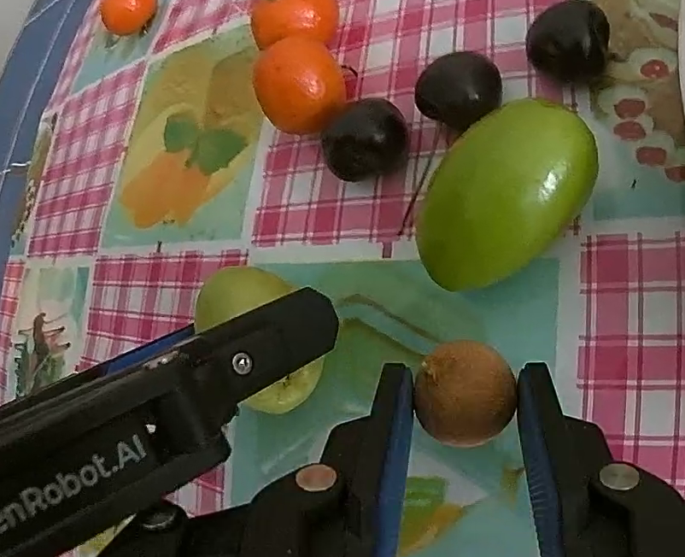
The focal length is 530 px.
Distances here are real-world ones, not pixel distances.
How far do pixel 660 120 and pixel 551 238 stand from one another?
53mm

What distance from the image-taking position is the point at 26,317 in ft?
1.061

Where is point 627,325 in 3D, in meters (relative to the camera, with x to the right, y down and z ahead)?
(0.074, 0.014, 0.123)

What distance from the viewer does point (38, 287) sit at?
1.045ft

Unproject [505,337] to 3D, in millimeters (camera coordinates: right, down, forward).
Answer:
(45, 17, 142)

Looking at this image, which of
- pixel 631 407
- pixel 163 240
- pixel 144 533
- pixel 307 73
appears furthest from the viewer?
pixel 163 240

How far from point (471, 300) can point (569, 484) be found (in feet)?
0.272

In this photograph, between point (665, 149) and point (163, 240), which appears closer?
point (665, 149)

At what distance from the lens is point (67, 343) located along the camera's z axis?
0.912 feet

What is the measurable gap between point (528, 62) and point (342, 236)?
8.7 cm

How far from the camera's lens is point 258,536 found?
0.221ft

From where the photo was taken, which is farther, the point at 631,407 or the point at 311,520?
the point at 631,407

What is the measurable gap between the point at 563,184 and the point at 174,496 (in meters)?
0.193

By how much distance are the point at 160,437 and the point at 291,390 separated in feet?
0.230

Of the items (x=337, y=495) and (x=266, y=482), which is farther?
(x=266, y=482)

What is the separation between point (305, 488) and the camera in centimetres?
7.8

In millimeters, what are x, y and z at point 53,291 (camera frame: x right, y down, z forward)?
(-189, 11, 302)

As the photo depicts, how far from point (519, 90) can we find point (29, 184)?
1.270 ft

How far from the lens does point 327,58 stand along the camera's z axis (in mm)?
171

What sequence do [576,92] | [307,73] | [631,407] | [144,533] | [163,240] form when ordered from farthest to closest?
[163,240], [307,73], [576,92], [631,407], [144,533]

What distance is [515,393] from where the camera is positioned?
11.3cm

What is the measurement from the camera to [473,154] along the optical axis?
0.124 m

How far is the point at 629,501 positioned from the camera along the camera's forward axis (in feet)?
0.209
